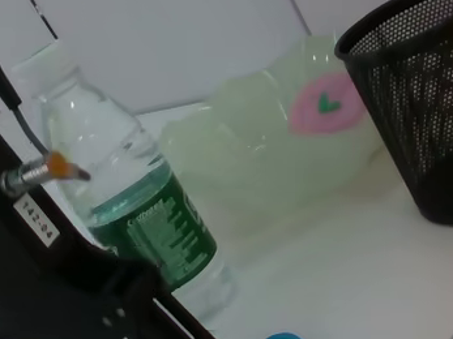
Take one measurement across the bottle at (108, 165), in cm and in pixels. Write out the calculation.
True size ≈ 17.4 cm
Edges: (36, 54), (206, 317)
Size in pixels = √((206 − 36)² + (317 − 54)²) = 313 px
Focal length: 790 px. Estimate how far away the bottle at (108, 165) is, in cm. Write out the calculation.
Distance = focal length × true size ÷ size in pixels = 790 × 17.4 ÷ 313 = 43.9 cm
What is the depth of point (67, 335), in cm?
31.1
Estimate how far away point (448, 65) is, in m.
0.358
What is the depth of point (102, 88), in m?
1.015
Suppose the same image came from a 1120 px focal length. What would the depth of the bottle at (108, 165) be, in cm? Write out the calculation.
Distance = focal length × true size ÷ size in pixels = 1120 × 17.4 ÷ 313 = 62.3 cm
